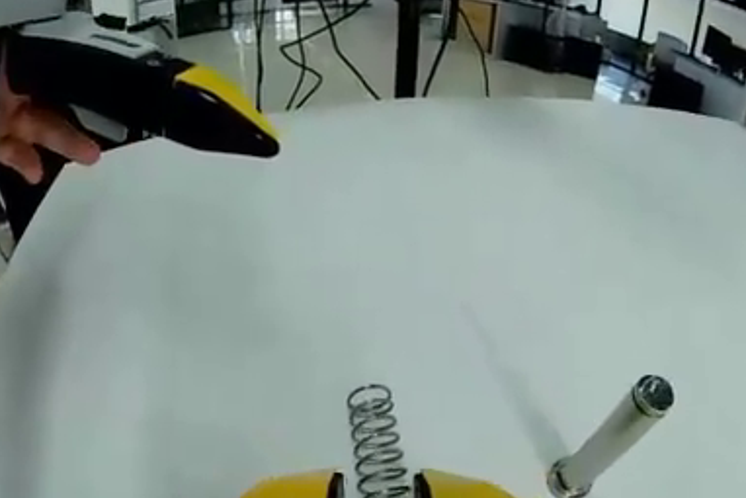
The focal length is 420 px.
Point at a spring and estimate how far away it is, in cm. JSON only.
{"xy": [381, 483], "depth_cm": 12.5}
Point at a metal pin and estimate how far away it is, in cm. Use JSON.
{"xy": [573, 475], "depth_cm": 11.5}
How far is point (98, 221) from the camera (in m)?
0.246
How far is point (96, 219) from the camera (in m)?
0.247
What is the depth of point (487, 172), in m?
0.298
